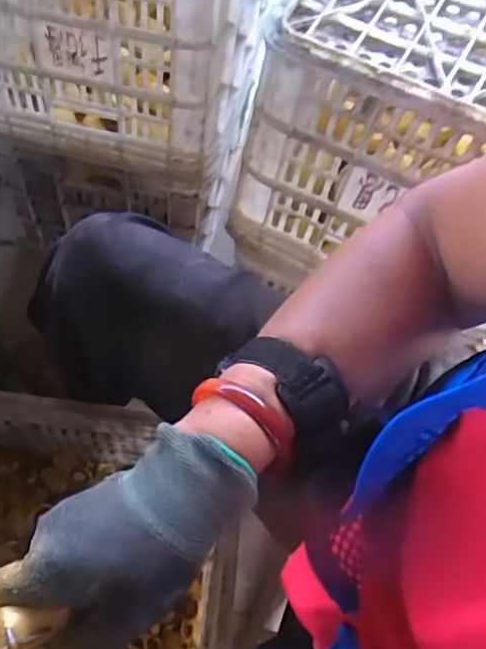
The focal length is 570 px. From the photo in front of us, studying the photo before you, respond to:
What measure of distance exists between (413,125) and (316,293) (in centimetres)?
24.5

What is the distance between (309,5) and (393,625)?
49.5 centimetres

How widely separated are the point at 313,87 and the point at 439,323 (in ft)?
0.900

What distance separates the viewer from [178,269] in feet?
1.515

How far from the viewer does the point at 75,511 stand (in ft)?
0.879

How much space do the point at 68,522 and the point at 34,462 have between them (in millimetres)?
529

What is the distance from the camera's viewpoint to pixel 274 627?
753 mm

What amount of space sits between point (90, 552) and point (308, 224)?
49.9cm

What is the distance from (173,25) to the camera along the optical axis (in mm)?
608

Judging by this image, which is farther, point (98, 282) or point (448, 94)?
point (448, 94)

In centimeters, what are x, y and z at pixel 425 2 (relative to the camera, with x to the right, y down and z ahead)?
(14.7, -27.7, 56.3)

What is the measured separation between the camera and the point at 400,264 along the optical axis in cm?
33.9

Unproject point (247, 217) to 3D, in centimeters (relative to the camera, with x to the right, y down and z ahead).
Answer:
(-0.7, -12.2, 69.8)

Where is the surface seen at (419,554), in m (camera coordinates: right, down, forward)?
(0.083, 0.117, 0.299)

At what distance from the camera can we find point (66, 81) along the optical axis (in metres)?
0.689

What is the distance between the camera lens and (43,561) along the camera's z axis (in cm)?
24.7

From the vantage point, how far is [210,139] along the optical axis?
29.65 inches

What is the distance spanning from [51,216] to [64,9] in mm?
372

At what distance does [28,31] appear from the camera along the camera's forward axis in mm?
640
